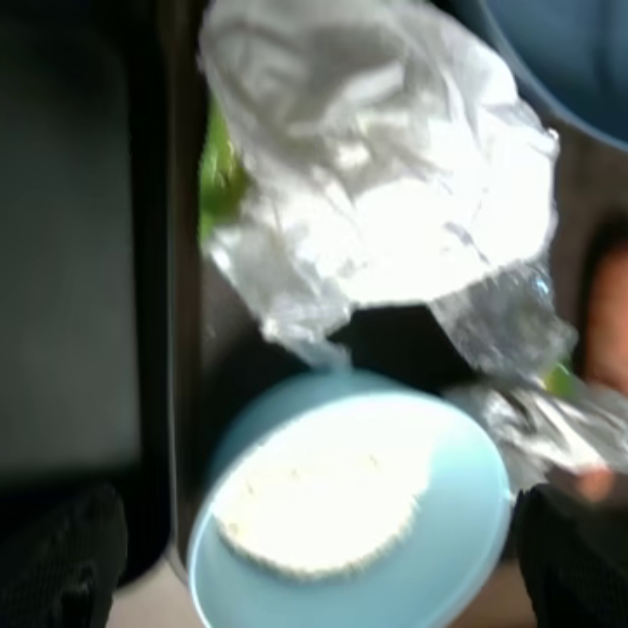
Scanning the image from right to left, would you reach the light blue cup at (416, 587) before or after the gripper? Answer: Before.
Placing a thin print of this photo face down on a lightbox and looking down through the paper, which side would the blue plate at (580, 46) appear on: right or left? Answer: Left.
